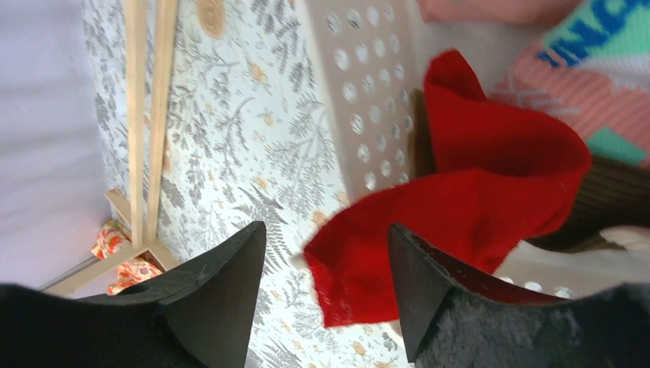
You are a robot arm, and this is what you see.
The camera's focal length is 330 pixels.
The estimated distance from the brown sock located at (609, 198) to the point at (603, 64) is 2.9 in.
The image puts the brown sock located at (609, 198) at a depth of 6.1 in.
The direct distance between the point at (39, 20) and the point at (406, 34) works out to 19.9 in.
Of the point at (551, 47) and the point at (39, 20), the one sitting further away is the point at (39, 20).
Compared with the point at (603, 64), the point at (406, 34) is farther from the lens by 2.8 in.
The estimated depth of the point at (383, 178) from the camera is 7.0 in.
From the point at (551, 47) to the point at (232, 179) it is 13.0 in.
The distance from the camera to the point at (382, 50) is 6.7 in.
